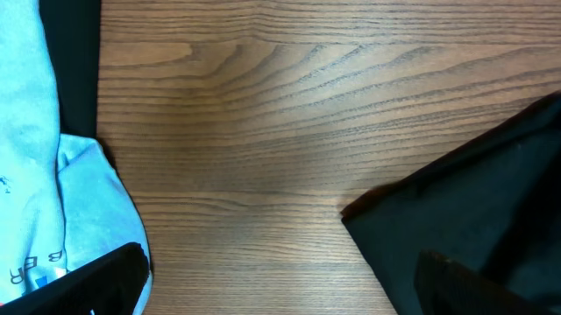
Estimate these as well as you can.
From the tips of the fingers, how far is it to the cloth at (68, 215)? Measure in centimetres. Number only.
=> 22
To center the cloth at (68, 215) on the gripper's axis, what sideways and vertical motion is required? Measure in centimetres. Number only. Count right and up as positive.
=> [-17, -7]
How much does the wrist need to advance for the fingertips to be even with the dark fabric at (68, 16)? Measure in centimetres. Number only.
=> 15
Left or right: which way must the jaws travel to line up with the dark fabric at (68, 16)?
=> left
